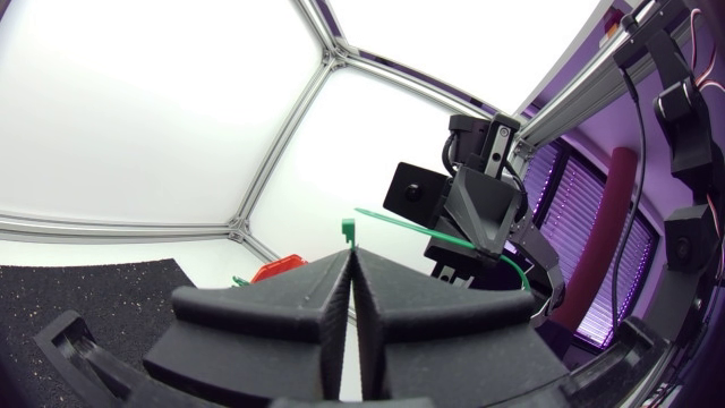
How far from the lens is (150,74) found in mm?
362

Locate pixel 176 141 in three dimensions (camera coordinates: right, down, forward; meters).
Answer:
(-0.428, -0.107, 0.514)

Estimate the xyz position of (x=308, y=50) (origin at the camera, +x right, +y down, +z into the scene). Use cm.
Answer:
(-14.5, -45.1, 77.1)

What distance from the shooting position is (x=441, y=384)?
29 mm

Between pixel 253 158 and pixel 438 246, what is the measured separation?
78.3 cm

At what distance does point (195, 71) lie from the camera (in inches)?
18.32

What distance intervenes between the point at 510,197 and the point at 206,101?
2.126 ft

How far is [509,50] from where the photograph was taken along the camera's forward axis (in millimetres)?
423

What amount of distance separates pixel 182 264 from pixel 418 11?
32.66 inches

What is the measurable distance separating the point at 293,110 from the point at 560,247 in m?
2.77

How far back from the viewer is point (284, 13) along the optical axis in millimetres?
583

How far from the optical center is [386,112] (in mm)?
829

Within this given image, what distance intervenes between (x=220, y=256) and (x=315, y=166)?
431 mm

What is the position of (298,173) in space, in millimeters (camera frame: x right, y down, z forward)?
(-184, -38, 873)

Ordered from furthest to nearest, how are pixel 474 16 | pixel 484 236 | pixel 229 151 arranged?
pixel 229 151
pixel 474 16
pixel 484 236

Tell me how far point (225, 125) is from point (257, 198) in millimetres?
330

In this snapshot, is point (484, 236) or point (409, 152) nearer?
point (484, 236)

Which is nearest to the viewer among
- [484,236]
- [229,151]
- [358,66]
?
[484,236]

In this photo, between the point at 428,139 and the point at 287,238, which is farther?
the point at 287,238

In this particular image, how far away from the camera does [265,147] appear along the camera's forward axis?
857 mm

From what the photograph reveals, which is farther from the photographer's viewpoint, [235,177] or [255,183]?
[255,183]

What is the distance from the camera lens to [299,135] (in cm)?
89.1

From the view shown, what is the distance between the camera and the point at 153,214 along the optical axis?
531mm
